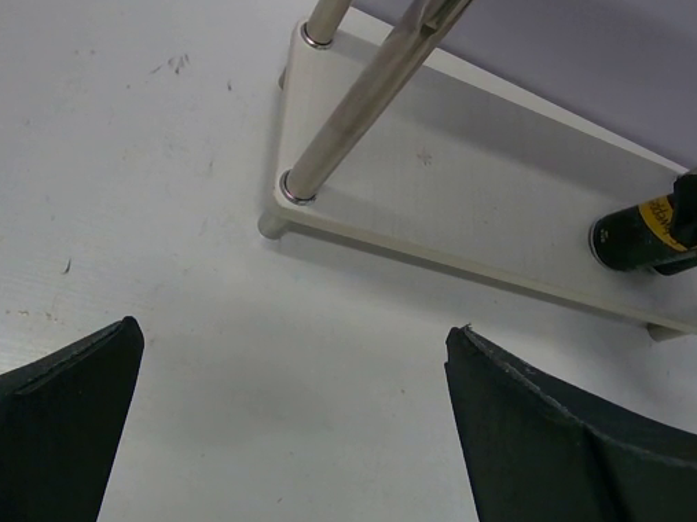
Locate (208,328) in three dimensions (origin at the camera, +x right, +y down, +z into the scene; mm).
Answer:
(-105, 51, 397)

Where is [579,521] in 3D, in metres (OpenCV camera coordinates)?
(0.033, 0.037, 0.077)

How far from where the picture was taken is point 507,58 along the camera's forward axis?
2.151 ft

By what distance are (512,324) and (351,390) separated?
0.19 metres

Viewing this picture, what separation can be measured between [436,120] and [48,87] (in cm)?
32.8

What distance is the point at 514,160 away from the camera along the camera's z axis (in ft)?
1.73

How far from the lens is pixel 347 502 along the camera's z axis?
396 millimetres

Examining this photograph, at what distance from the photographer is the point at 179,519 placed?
340 millimetres

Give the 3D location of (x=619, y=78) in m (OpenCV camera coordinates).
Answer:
(0.325, -0.219, 0.669)

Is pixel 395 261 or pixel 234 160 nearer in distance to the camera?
pixel 234 160

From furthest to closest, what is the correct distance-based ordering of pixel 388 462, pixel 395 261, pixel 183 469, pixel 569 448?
pixel 395 261 > pixel 388 462 > pixel 183 469 > pixel 569 448

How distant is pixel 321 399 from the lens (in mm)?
417

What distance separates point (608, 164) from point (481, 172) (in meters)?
0.18

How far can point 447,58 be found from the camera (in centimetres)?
64.4

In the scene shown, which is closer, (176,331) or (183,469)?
(183,469)

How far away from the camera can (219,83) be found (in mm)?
485

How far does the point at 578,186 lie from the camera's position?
21.81 inches

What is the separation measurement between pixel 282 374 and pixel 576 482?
34.8cm

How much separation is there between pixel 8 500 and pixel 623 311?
21.48 inches

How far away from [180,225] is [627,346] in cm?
48.5

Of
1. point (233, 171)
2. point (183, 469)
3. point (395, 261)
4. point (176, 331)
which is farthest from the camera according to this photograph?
point (395, 261)

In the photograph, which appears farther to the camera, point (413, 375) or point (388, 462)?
point (413, 375)

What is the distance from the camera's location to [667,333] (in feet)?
2.01
